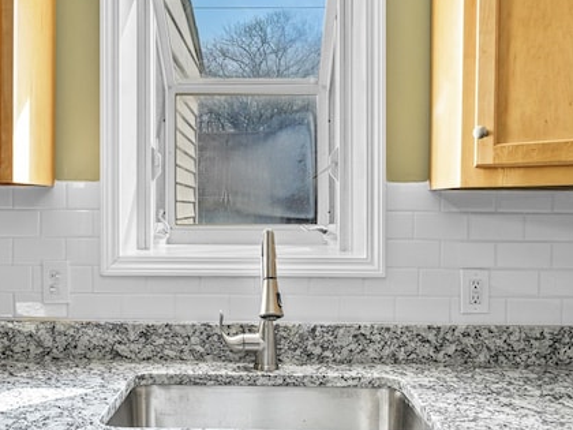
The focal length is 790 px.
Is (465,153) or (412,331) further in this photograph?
(412,331)

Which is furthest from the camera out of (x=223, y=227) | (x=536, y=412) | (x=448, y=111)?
(x=223, y=227)

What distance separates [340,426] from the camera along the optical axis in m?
2.02

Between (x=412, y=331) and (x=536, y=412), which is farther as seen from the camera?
(x=412, y=331)

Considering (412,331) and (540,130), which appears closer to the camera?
(540,130)

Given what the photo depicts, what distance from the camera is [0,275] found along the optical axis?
219cm

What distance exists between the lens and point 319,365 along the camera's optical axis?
215 centimetres

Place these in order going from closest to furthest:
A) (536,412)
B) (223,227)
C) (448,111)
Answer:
(536,412) → (448,111) → (223,227)

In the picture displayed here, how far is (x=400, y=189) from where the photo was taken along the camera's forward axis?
7.27ft

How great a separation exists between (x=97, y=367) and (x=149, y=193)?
0.60 meters

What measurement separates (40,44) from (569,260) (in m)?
1.54

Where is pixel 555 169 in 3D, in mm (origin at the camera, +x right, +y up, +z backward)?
(575, 96, -1717)

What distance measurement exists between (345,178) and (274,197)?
0.95ft

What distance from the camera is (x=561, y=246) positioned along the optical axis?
7.23 feet

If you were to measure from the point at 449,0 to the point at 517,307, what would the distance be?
0.85m

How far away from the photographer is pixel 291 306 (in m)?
2.20

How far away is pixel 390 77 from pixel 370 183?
301 mm

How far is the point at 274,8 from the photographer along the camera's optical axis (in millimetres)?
2592

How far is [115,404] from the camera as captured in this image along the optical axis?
1.74 meters

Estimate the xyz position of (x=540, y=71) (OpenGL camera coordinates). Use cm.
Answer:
(54, 30, -171)

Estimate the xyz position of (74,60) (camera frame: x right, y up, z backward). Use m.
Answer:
(-0.60, 0.43, -2.20)

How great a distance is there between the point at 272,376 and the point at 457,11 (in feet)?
3.28

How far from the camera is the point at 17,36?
6.20ft
